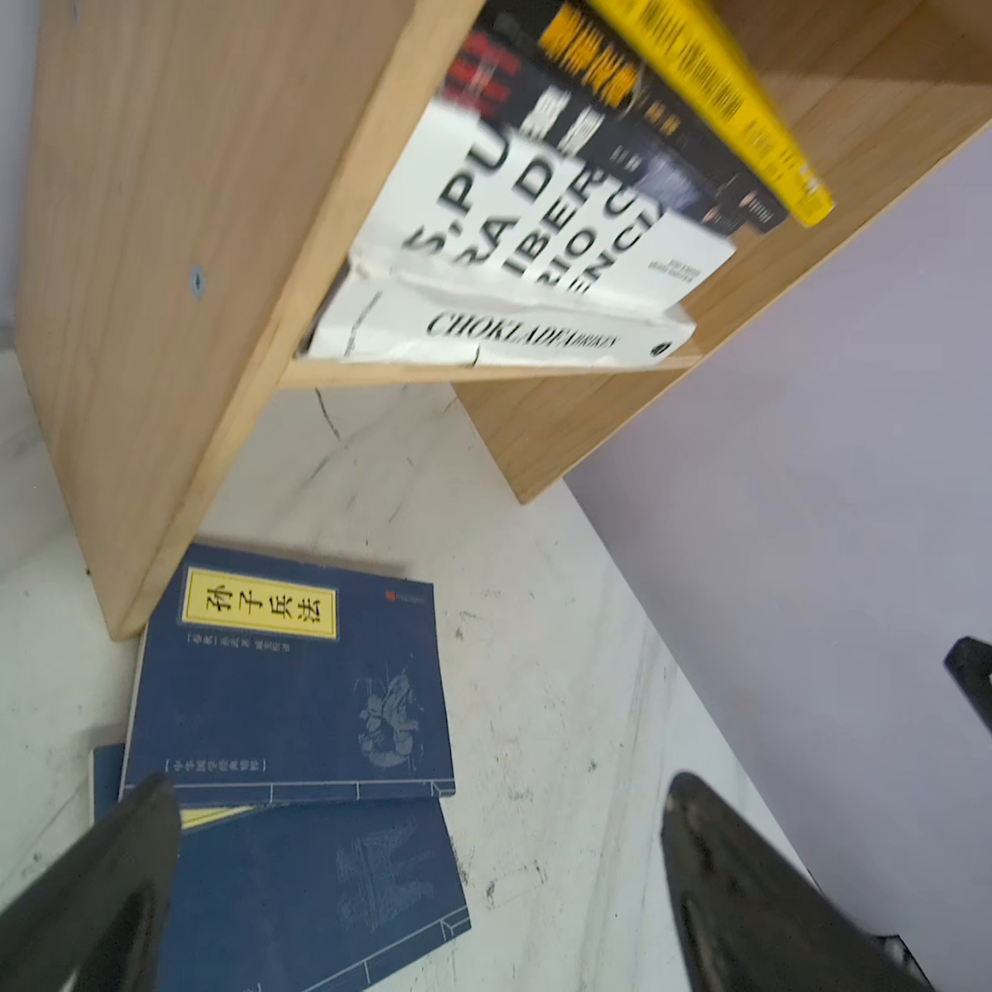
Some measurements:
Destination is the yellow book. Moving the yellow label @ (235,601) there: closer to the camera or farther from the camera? Closer
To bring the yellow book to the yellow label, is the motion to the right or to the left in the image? Left
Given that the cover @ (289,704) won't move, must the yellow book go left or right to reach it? Left
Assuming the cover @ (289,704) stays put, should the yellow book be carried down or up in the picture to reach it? Down
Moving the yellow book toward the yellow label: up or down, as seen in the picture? Down
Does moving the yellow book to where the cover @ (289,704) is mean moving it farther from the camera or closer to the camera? Farther
